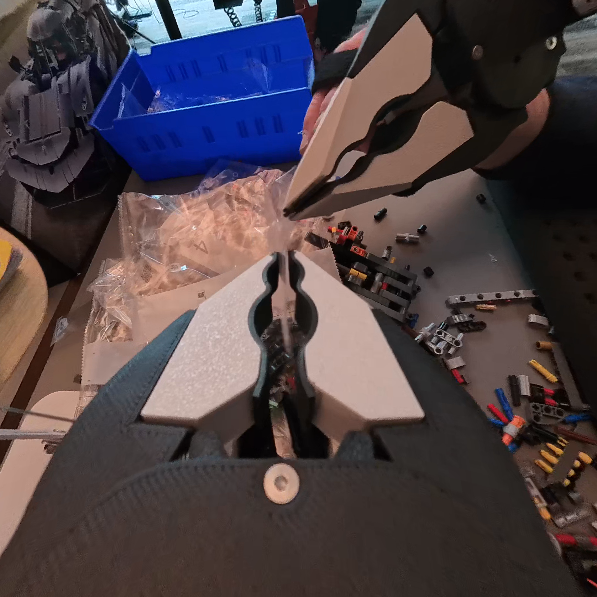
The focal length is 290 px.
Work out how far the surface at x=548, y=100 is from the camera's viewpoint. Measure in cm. 24.5 centimeters.
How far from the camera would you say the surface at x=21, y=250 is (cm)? 13.6 centimeters.
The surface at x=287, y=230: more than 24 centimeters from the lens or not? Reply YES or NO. YES.
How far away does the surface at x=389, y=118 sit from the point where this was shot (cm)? 15.8 centimeters.
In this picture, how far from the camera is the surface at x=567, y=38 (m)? 1.746 meters.
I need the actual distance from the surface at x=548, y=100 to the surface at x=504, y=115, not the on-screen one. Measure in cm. 16.1 centimeters.
